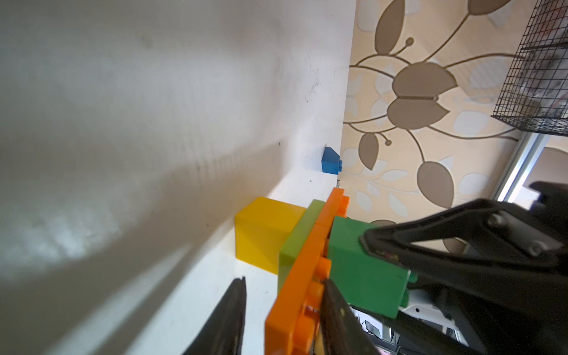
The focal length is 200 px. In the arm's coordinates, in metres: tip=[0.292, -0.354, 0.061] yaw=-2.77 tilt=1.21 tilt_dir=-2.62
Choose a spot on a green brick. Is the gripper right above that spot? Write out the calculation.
Green brick: pixel (365, 273)
Spot straight below the gripper: (211, 264)
Offset right in the picture ≈ 0.020 m
Offset up in the picture ≈ 0.003 m
Picture right, in the arm's axes = (cos(yaw), sin(yaw)) = (cos(-2.77), sin(-2.77)) = (-0.932, -0.363)
Picture up, in the arm's axes = (-sin(yaw), cos(yaw)) = (0.363, -0.932)
Move = offset right · picture right + offset up · picture up = 0.020 · (-0.932, -0.363) + 0.003 · (0.363, -0.932) = (-0.018, -0.010) m
Target = tip + move = (0.292, -0.354) + (-0.018, -0.010) = (0.274, -0.364) m
Distance to move = √((-0.018)² + (-0.010)²) = 0.021 m
Lined up (within 0.02 m)? 0.021 ≥ 0.02, so no
